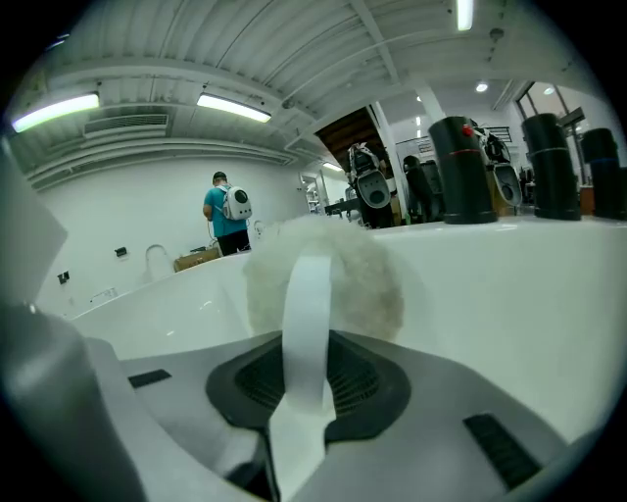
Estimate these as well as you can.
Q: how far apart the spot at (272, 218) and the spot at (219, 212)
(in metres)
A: 1.799
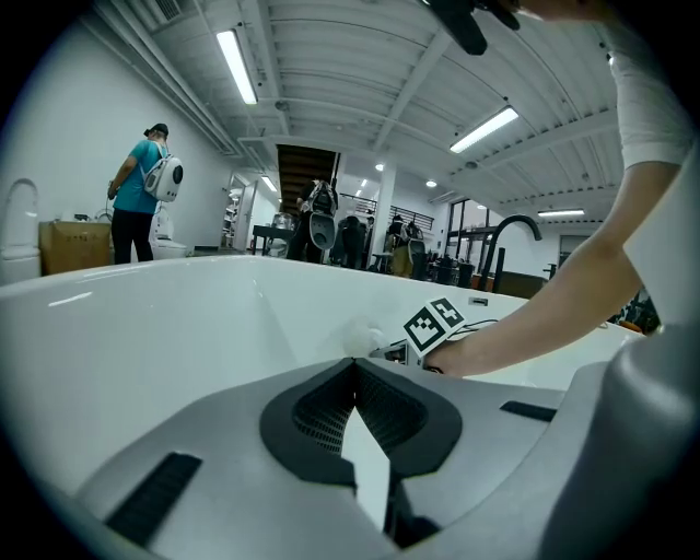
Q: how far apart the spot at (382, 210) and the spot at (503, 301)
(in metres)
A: 2.709
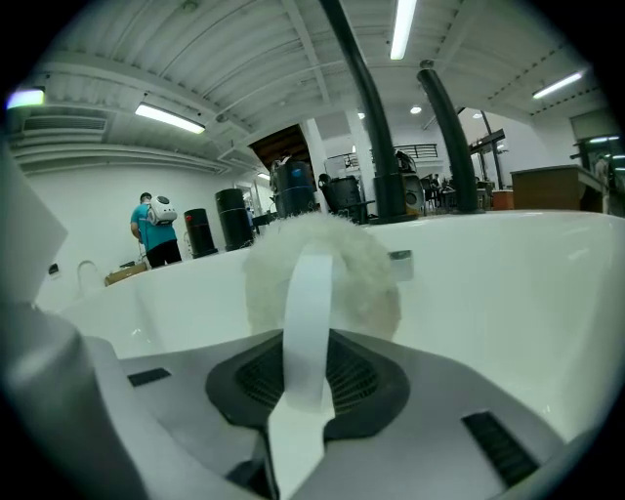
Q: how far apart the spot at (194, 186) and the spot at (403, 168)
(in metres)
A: 4.051
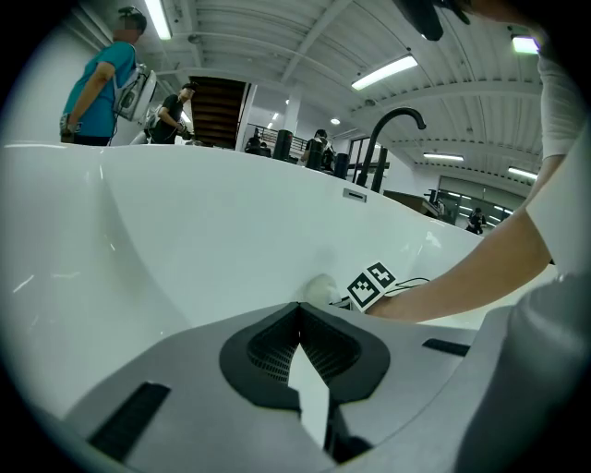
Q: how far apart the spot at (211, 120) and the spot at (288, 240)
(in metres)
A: 4.369
